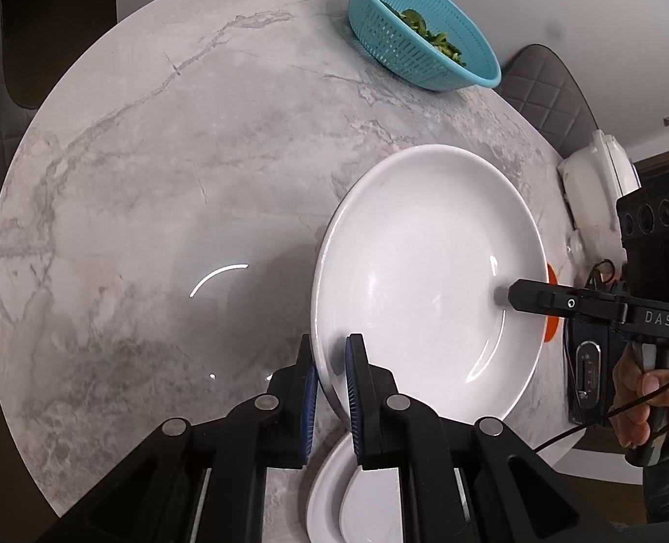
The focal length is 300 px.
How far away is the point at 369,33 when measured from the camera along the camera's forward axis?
0.281 m

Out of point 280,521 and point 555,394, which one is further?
point 555,394

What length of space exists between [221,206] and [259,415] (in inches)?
7.47

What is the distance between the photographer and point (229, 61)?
0.781ft

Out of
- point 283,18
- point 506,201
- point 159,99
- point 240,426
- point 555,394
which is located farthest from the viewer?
point 555,394

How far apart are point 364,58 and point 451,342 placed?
360 mm

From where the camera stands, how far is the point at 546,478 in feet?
0.142

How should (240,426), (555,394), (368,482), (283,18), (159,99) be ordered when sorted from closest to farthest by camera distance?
1. (240,426)
2. (159,99)
3. (368,482)
4. (283,18)
5. (555,394)

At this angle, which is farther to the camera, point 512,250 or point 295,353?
point 295,353

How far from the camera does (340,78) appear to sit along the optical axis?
29.9cm

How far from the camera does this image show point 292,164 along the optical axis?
25.7 centimetres

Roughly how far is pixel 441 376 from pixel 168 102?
0.294 m

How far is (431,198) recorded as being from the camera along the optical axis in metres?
0.151

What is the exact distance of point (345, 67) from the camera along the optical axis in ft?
1.000

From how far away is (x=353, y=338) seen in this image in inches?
4.60

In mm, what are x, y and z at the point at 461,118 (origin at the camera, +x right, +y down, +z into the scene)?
(199, -240, 398)

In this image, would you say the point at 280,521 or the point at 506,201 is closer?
the point at 506,201

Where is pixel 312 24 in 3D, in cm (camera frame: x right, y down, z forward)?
(-2.8, -32.2, 29.4)

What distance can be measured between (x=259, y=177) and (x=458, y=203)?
0.162 metres

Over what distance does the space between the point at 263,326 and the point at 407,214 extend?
0.142 m

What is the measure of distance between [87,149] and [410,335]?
270mm

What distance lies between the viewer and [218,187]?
0.732ft

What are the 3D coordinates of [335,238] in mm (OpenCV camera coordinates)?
(0, -13, 121)
